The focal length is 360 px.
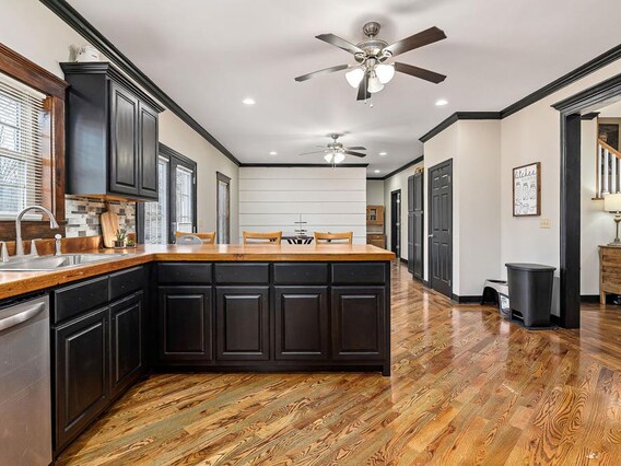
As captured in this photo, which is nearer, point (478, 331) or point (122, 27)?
point (122, 27)

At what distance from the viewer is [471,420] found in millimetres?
2091

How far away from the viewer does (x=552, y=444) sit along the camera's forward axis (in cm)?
185

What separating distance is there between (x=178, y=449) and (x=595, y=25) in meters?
4.14

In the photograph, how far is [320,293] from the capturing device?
2666 millimetres

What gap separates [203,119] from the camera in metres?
5.47

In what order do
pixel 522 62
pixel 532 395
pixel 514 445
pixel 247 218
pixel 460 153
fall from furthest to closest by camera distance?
pixel 247 218, pixel 460 153, pixel 522 62, pixel 532 395, pixel 514 445

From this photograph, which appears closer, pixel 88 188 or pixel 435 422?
pixel 435 422

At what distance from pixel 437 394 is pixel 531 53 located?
3.12 meters

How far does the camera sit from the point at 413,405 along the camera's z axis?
7.46ft

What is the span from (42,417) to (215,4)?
2.67 m

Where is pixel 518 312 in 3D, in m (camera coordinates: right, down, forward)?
(2.44, 0.93, 4.22)

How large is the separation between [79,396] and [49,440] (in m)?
0.24

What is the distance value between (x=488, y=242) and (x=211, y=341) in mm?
4185

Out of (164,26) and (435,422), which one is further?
(164,26)

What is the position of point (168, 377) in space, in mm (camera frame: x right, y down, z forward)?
(-1055, 1080, 2694)

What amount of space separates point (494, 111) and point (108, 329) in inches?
208

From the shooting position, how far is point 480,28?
2889mm

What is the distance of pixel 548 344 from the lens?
3427 millimetres

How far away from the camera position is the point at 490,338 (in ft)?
11.8

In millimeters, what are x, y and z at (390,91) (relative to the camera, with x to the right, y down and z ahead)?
(954, -1681, 4287)

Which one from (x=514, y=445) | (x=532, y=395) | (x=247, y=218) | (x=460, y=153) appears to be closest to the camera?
(x=514, y=445)

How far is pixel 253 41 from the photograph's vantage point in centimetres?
309
